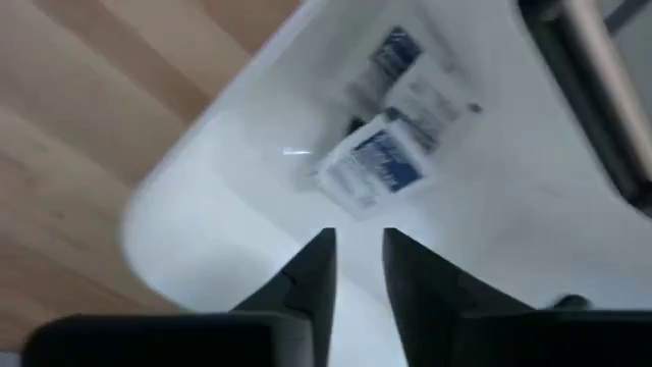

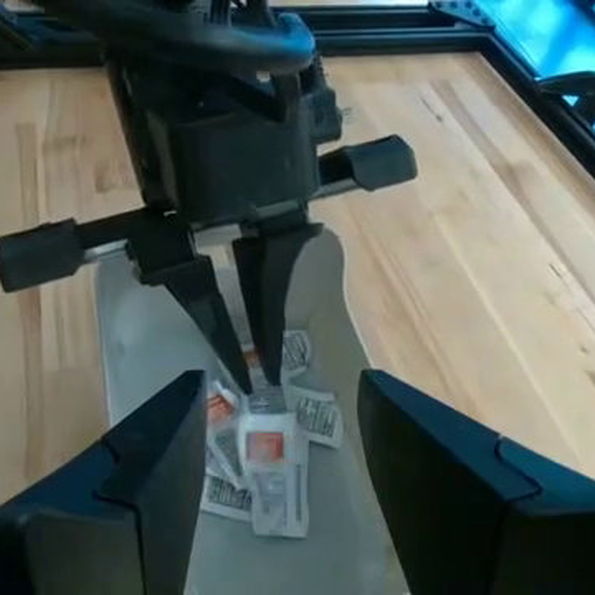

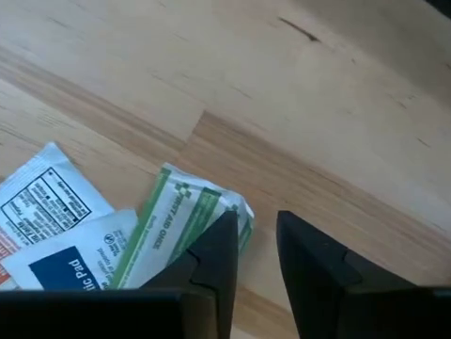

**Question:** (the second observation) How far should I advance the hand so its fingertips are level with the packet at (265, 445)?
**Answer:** 15.6 cm.

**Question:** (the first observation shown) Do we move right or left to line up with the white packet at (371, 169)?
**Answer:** Right.

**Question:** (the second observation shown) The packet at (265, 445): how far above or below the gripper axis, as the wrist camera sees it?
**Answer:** 12.8 cm down.

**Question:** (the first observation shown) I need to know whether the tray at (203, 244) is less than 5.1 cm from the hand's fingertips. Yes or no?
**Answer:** No.

